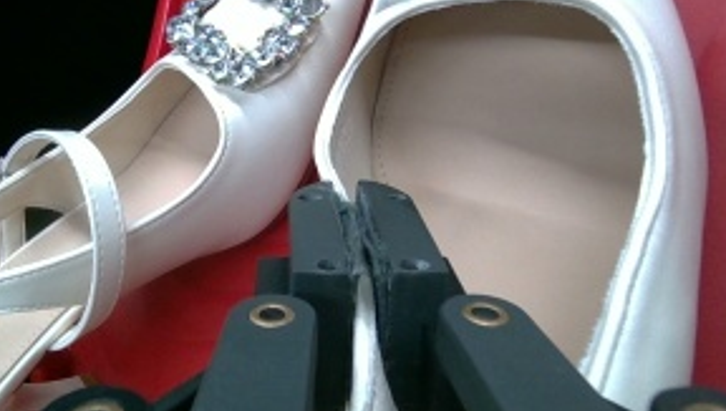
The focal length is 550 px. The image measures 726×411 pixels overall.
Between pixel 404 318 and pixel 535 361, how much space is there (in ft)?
0.070

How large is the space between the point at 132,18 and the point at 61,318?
1.098 m

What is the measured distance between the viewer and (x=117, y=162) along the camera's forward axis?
20.8 cm

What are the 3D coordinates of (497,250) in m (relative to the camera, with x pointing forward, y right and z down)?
(0.144, 0.033, 0.011)

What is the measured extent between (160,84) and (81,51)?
1018 millimetres

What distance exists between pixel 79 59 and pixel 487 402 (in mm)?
1187

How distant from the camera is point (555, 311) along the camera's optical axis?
0.425 ft

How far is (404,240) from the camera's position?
0.088 metres

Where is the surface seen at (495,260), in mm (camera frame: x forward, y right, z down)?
(143, 33, 14)

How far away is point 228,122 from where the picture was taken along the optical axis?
0.157 meters

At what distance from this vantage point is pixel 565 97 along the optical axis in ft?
0.438

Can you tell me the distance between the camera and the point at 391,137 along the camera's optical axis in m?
0.162

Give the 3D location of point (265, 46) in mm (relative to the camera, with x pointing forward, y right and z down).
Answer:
(160, -29, -47)

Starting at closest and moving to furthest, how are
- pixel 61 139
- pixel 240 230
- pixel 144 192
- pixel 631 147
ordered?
pixel 631 147, pixel 61 139, pixel 240 230, pixel 144 192

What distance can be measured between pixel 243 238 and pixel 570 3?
124 mm

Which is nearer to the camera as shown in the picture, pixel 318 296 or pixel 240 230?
pixel 318 296

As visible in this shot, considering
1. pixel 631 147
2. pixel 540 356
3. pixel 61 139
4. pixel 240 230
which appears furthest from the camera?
pixel 240 230

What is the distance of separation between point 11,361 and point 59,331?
0.022 m

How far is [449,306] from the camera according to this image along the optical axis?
0.076 meters

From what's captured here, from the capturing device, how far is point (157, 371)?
0.728 ft

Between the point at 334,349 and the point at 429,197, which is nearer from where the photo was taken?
the point at 334,349

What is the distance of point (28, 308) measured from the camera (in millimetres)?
153

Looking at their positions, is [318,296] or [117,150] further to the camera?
[117,150]
